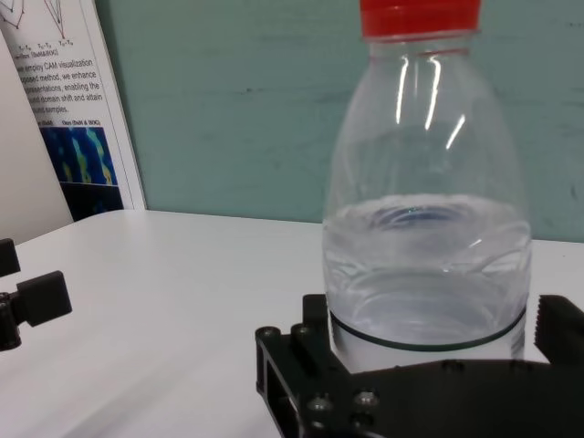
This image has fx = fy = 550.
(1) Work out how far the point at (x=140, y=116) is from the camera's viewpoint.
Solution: Roughly 75.0 centimetres from the viewpoint.
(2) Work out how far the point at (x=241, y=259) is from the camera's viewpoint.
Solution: Roughly 58.4 centimetres from the viewpoint.
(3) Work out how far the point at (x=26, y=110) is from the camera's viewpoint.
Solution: Roughly 78.1 centimetres from the viewpoint.
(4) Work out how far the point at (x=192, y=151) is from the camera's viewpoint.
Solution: Roughly 72.6 centimetres from the viewpoint.
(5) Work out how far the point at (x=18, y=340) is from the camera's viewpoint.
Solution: Roughly 21.7 centimetres from the viewpoint.
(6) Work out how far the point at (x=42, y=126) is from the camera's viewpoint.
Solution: Roughly 84.0 centimetres from the viewpoint.
